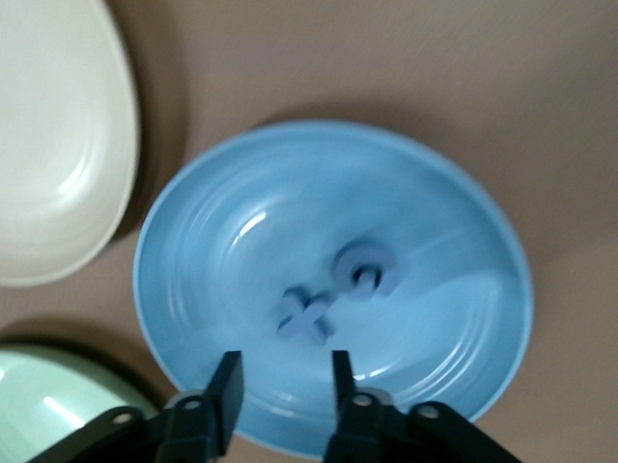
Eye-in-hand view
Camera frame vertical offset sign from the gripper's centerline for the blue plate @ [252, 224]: Up
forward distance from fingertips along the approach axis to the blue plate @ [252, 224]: 3.5 cm
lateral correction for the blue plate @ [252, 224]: Left
